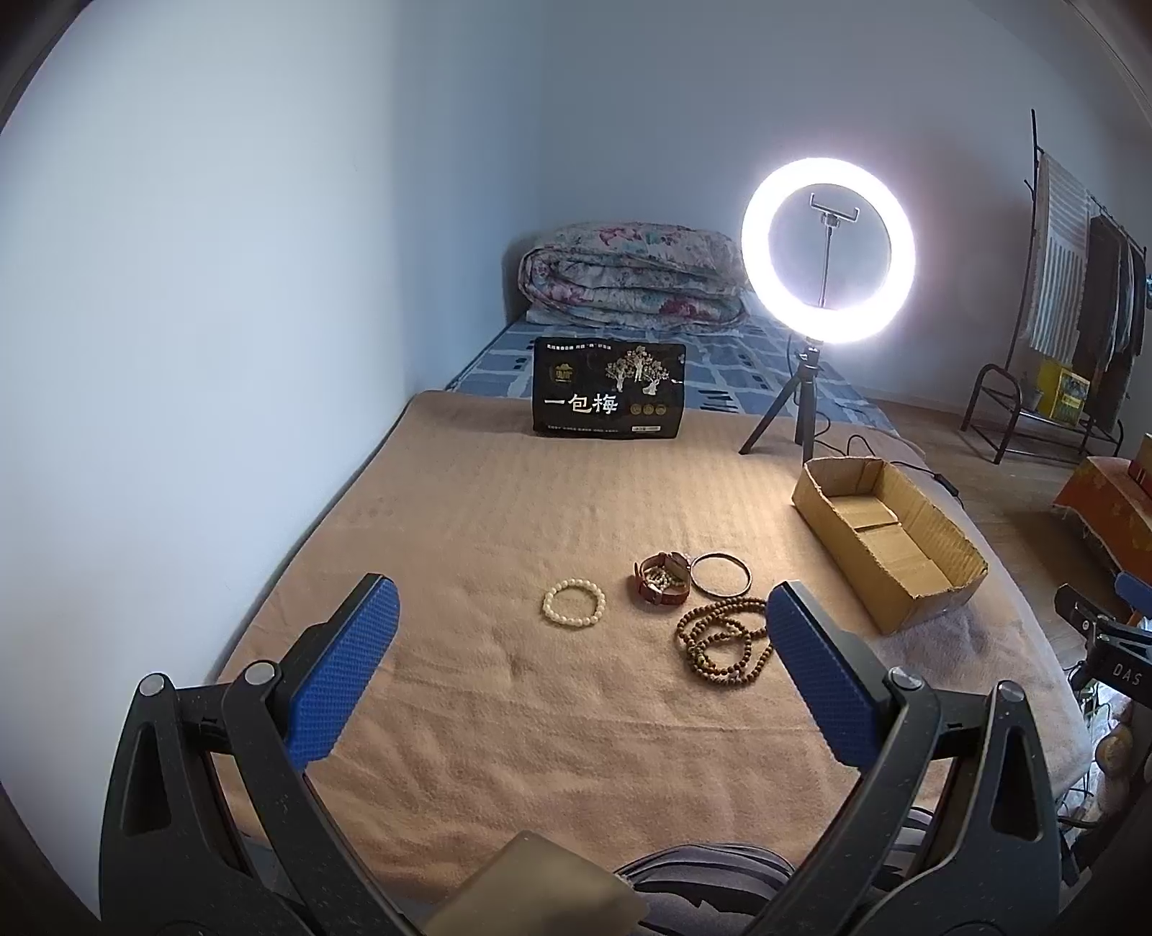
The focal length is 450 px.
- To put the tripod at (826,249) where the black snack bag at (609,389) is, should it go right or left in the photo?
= left
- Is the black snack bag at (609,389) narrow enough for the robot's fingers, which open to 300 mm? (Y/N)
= Y.
